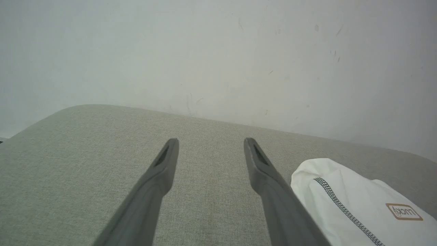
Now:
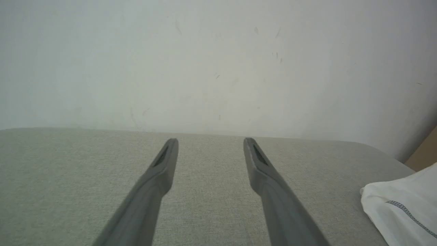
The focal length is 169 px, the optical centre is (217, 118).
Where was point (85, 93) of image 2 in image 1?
[152, 78]
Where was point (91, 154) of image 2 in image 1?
[163, 128]
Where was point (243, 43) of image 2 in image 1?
[301, 41]
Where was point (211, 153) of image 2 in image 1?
[264, 141]
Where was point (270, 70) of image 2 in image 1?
[325, 69]
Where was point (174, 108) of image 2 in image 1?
[225, 99]
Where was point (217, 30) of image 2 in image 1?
[277, 27]
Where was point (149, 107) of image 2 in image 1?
[202, 96]
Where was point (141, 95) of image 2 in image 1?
[197, 84]
